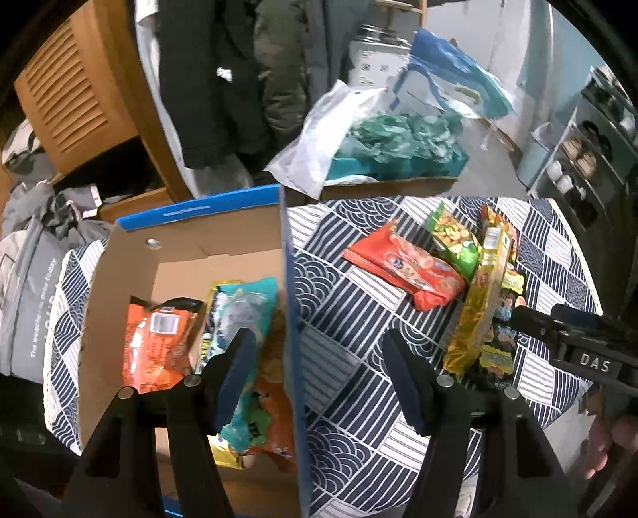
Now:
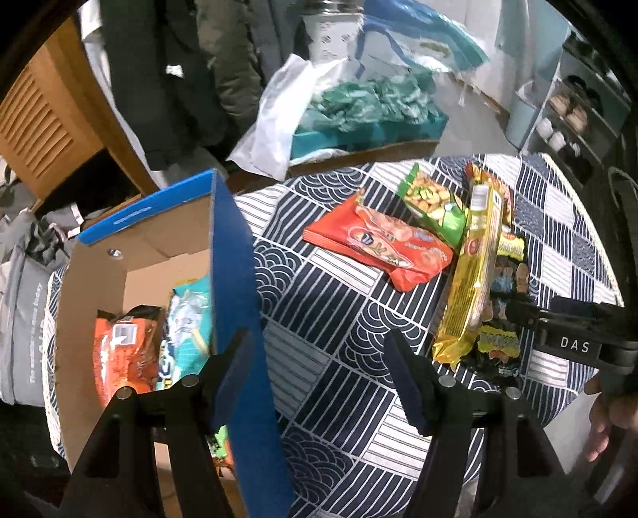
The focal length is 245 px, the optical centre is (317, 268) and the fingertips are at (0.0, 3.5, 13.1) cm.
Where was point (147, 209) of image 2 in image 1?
[205, 208]
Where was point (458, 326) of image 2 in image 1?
[465, 343]
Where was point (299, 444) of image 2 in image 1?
[324, 436]
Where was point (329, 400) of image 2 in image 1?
[356, 398]
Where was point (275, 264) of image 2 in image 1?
[315, 276]
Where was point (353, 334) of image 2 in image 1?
[379, 343]
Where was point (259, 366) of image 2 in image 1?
[295, 365]
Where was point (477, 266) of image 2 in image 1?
[485, 294]
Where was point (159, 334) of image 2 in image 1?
[198, 327]
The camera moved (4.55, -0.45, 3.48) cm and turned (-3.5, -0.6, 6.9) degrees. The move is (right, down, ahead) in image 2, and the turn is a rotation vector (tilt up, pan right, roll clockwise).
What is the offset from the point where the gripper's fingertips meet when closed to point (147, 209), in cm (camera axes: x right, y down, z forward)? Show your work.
Same point in image 1: (205, 208)
Lens distortion: too large to triangulate
Depth by eye ≈ 19.6 cm
Right of the camera ≈ -16.9 cm
Down from the camera ≈ -5.8 cm
From the fingertips = (right, down, depth) - fingertips = (-16.9, -5.8, 19.6) - (0.0, 3.5, 13.1) = (-16.9, -9.3, 6.5) cm
Between the fingers? no
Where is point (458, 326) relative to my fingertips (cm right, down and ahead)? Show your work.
Same point in image 1: (465, 343)
Lens distortion: too large to triangulate
Depth by eye ≈ 18.9 cm
Right of the camera ≈ 12.7 cm
Down from the camera ≈ 5.3 cm
From the fingertips = (right, down, depth) - fingertips = (12.7, 5.3, 18.9) - (0.0, 3.5, 13.1) = (12.7, 1.8, 5.8) cm
Between the fingers? no
